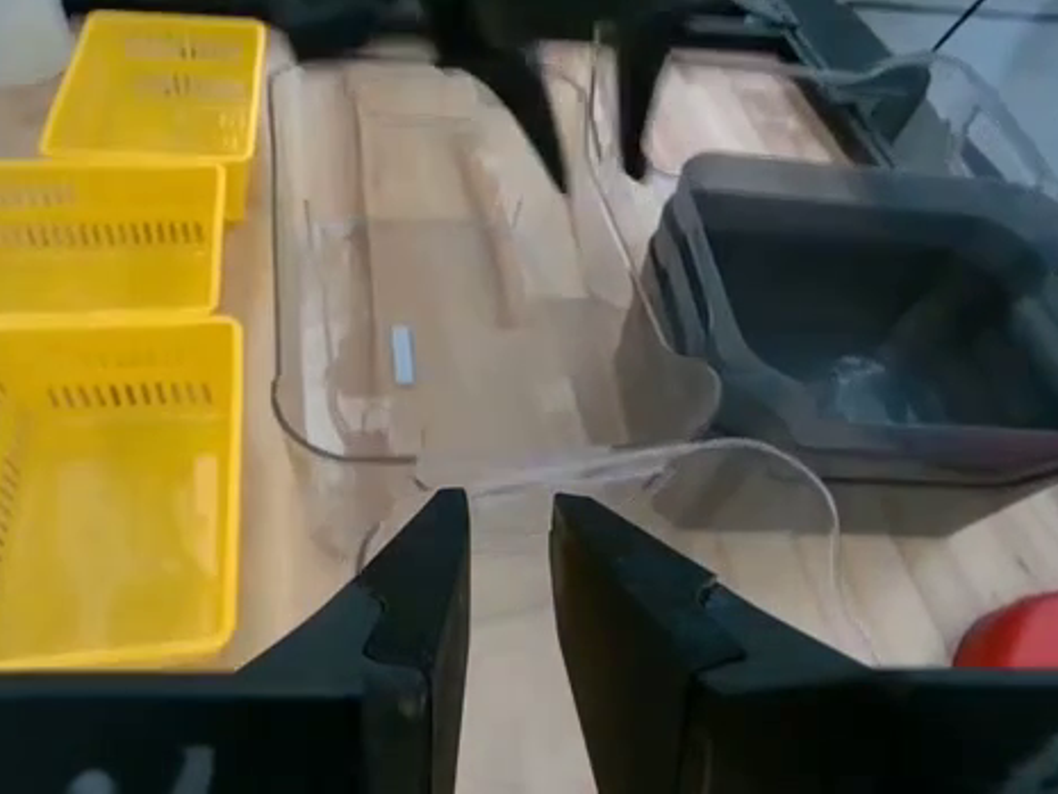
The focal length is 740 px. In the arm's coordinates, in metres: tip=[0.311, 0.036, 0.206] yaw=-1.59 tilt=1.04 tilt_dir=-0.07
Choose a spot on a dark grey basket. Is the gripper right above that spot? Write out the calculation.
Dark grey basket: at (886, 317)
Going straight down, the gripper lands: below the picture
Error right in the picture ≈ 0.262 m
Error up in the picture ≈ 0.249 m
Picture right, in the arm's axes = (cos(yaw), sin(yaw)) = (cos(-1.59), sin(-1.59)) = (-0.019, -1.000)
Picture up, in the arm's axes = (-sin(yaw), cos(yaw)) = (1.000, -0.019)
Move = error right × picture right + error up × picture up = 0.262 × (-0.019, -1.000) + 0.249 × (1.000, -0.019) = (0.244, -0.267) m
New position = tip + move = (0.311, 0.036) + (0.244, -0.267) = (0.555, -0.231) m
Length of the move = √(0.244² + (-0.267)²) = 0.362 m
Lined up (within 0.02 m)? 0.362 ≥ 0.02, so no
